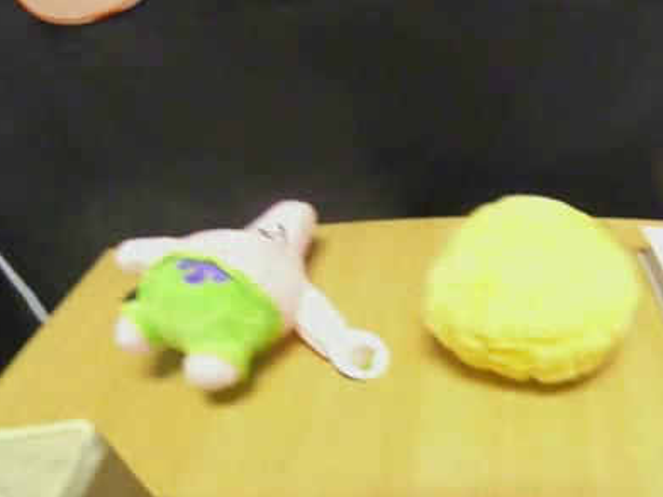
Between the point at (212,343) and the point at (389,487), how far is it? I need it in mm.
194
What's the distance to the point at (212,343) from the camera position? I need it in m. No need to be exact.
0.44
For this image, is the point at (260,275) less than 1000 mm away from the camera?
Yes.
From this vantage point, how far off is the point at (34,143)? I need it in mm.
926
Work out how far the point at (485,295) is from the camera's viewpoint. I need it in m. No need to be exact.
0.39
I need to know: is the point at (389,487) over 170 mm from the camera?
Yes.
